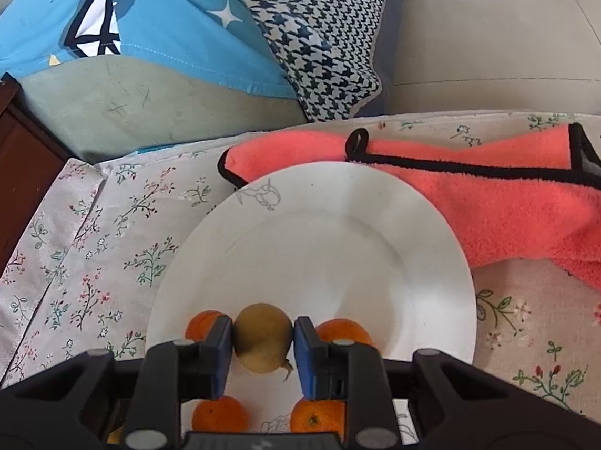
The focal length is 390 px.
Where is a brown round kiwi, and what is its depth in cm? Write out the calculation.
Pixel: (261, 338)
Endpoints: (262, 303), (262, 373)
Apparent size = 373 - 303 = 70 px
True size: about 2.6 cm
Distance from the camera = focal length * true size / apparent size = 390 * 2.6 / 70 = 14.5 cm
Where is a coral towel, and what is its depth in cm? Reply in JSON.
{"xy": [539, 194], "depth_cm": 14.5}
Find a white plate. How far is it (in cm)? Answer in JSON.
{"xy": [323, 241], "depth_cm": 23.1}
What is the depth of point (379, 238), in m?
0.208
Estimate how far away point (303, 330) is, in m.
0.121
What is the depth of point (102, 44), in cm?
30.4
